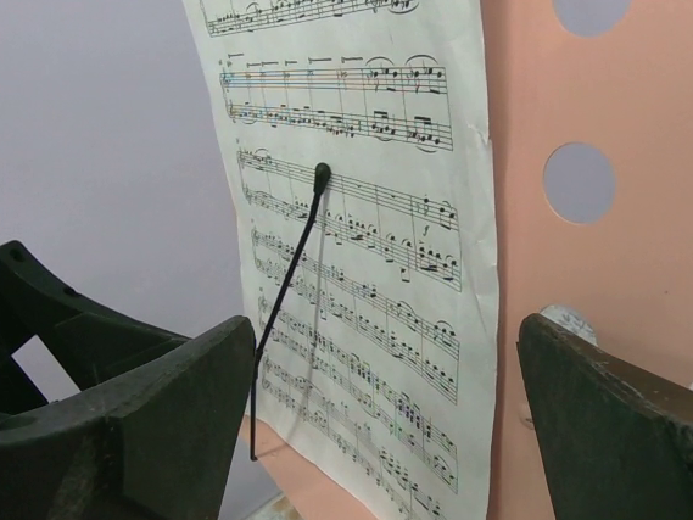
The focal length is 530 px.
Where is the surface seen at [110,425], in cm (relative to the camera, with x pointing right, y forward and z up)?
(-3.4, 7.8, -2.4)

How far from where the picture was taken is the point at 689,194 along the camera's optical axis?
0.10m

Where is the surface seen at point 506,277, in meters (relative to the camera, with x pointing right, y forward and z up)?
(0.047, 0.151, -0.005)

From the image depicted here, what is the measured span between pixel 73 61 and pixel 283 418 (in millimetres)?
474

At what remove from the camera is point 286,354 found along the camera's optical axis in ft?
1.03

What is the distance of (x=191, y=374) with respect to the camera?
106mm

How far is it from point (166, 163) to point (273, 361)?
1.319 ft

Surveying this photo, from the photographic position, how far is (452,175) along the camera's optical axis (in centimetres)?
15.6

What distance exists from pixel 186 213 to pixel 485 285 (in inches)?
22.68

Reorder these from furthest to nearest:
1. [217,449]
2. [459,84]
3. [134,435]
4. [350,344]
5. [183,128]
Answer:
[183,128], [350,344], [459,84], [217,449], [134,435]

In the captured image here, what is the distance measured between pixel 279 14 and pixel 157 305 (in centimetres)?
54.9

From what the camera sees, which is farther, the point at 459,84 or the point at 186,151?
the point at 186,151

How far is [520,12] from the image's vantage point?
0.12 meters

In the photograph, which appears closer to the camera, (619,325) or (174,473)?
(174,473)

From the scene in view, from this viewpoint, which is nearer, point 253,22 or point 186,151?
point 253,22

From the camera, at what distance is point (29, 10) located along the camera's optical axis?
1.832 ft

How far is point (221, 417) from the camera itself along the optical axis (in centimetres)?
12.3

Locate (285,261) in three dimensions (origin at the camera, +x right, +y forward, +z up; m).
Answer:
(-0.031, 0.281, -0.001)

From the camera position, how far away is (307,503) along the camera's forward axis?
285mm

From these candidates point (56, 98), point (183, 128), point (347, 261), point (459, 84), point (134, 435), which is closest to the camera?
point (134, 435)

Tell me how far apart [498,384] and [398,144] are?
0.279ft

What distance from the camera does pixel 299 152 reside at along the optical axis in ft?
0.78

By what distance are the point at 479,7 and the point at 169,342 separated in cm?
23.0
